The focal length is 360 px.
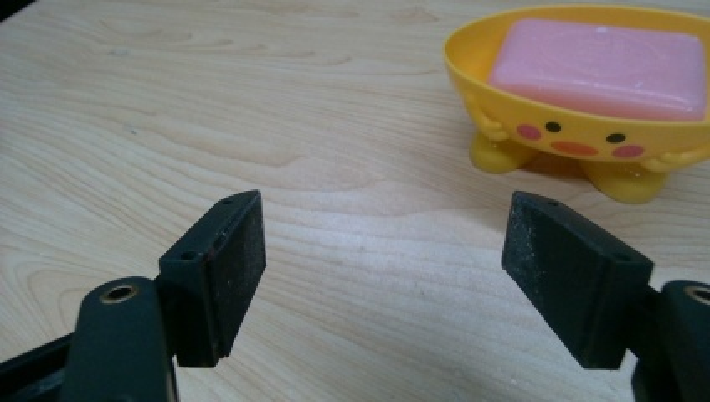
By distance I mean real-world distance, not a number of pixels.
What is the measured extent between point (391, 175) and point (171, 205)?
131 millimetres

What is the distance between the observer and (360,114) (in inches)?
9.17

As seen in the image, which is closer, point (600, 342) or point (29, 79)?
point (600, 342)

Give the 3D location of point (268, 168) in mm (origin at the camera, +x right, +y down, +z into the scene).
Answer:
(-51, -20, 219)

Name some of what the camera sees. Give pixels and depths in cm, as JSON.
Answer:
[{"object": "yellow duck-faced soap dish", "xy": [585, 139], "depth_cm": 13.8}, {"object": "pink soap bar", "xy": [601, 56], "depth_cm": 14.7}]

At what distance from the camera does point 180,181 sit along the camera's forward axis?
0.740 ft

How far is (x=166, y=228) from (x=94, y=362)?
0.171 meters

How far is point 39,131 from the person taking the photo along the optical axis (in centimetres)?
28.6

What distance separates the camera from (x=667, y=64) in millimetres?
140

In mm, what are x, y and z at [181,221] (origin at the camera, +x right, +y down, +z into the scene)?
(-98, 11, 207)

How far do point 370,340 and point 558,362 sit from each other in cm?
7.2

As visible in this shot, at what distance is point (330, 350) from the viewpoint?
153 millimetres

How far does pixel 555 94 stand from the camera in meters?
0.142

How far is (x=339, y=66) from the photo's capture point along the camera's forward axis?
267 mm

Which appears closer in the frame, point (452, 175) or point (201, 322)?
point (201, 322)

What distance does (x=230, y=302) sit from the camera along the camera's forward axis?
78mm

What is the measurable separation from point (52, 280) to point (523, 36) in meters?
0.272
